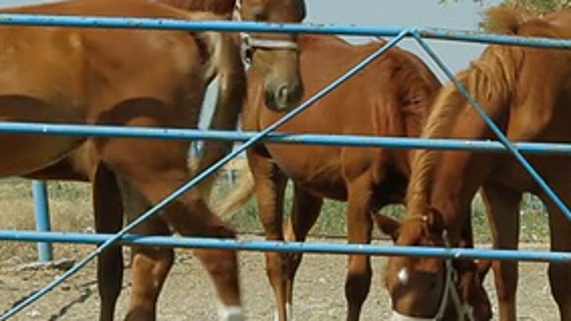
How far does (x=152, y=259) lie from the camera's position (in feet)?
46.3

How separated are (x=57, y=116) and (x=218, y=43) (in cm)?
89

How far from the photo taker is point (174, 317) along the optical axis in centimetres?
2081

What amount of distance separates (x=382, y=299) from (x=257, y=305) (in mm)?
1152

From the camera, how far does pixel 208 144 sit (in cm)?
1474

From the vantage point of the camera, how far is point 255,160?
1771 centimetres

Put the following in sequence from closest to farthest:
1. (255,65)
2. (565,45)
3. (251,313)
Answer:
(565,45) < (255,65) < (251,313)

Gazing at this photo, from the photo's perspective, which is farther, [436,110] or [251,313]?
[251,313]

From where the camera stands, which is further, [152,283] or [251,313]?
[251,313]

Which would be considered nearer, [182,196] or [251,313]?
[182,196]

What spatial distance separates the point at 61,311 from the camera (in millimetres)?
21219

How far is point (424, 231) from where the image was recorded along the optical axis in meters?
13.8

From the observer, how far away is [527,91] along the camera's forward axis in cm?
1484

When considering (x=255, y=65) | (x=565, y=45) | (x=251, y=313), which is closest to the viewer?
(x=565, y=45)

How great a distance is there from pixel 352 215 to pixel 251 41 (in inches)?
54.8

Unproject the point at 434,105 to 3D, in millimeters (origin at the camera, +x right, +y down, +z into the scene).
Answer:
(672, -245, 14209)

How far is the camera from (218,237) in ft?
45.5

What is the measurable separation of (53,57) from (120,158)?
555 millimetres

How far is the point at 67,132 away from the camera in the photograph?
1216 cm

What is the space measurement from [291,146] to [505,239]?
2.16m

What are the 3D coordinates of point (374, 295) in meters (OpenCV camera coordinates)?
(0.66, 1.00, 23.47)

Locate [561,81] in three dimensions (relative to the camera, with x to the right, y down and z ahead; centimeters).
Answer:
(133, -38, 1519)

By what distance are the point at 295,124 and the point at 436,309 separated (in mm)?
3673
